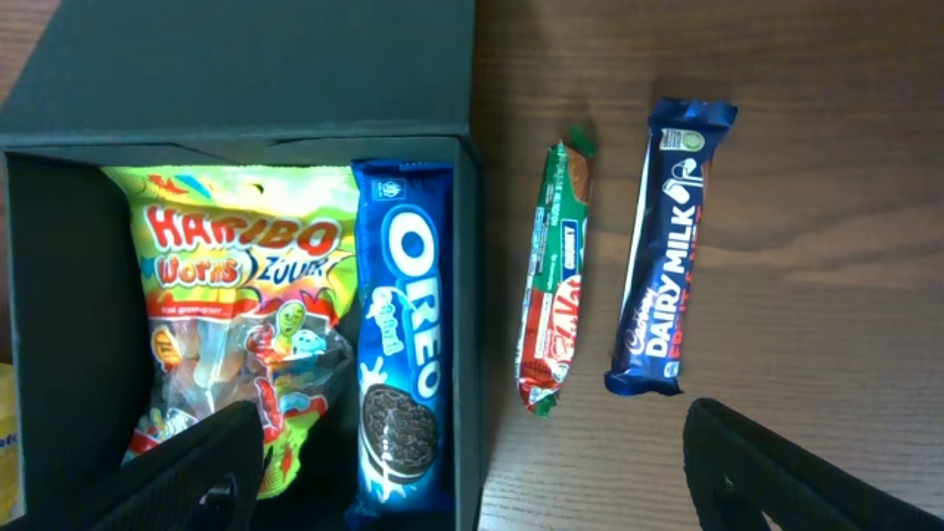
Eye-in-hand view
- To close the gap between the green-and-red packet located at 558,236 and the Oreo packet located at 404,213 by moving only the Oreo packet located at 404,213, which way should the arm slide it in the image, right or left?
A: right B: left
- A: right
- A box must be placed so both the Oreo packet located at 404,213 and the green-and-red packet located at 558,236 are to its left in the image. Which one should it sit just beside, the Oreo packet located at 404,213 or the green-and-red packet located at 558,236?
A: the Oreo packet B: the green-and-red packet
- B: the green-and-red packet
